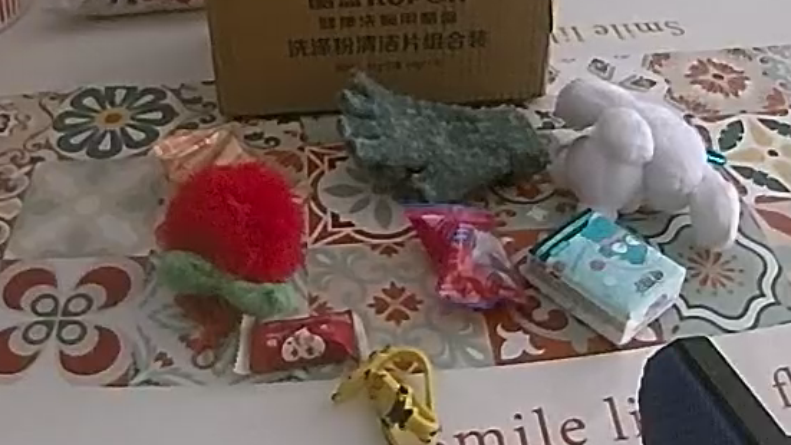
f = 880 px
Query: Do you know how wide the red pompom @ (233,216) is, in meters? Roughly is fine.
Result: Around 0.07 meters, I'd say.
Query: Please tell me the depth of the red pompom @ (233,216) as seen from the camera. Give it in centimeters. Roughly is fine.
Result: About 43 centimeters.
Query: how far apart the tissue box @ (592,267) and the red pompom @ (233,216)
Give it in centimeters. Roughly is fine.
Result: Roughly 19 centimeters in a straight line.
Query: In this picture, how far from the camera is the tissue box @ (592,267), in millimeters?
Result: Maybe 429 millimeters.
